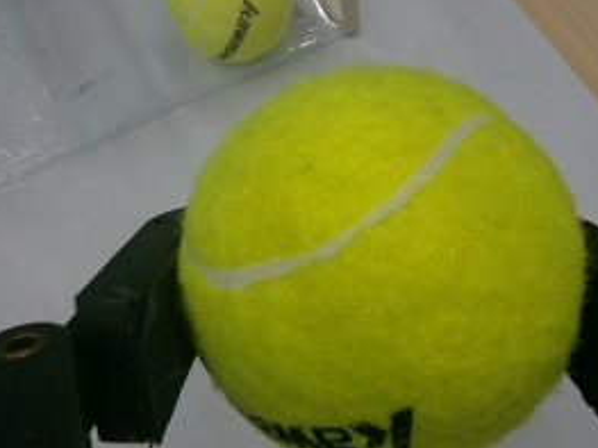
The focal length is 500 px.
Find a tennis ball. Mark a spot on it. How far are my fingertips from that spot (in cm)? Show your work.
Where the fingertips would meet: at (363, 239), depth ≈ 11.2 cm
Tennis ball: at (383, 255), depth ≈ 6.0 cm
Forward = object depth - fingertip depth = 6.0 - 11.2 = -5.2 cm
Right of the fingertips ≈ -0.2 cm
Down from the fingertips ≈ -0.1 cm
Total distance = √(forward² + right² + down²) = √((-5.2)² + (-0.2)² + (-0.1)²) = 5.2 cm
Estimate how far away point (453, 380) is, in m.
0.062
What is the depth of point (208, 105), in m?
0.280
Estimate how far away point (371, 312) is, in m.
0.060
